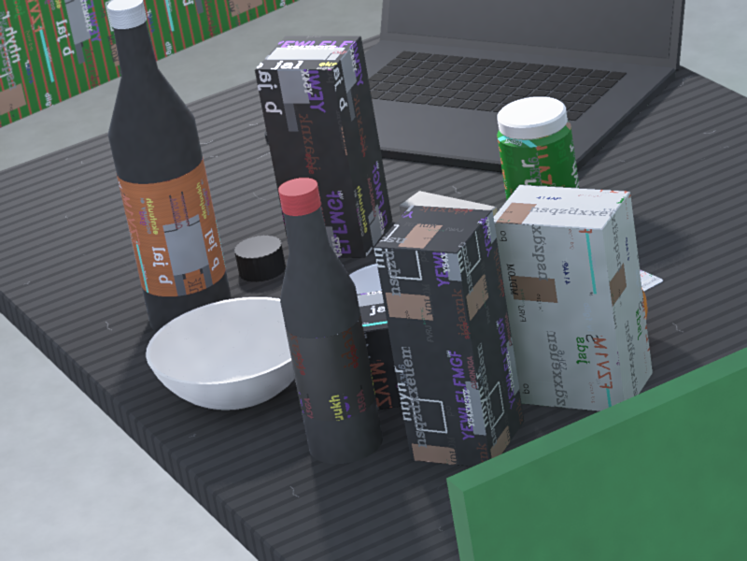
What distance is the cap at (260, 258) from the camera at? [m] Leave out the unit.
2.39
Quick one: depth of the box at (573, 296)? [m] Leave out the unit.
2.07
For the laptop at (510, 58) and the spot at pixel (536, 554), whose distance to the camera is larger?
laptop at (510, 58)
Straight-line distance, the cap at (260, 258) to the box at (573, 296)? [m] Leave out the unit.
0.42
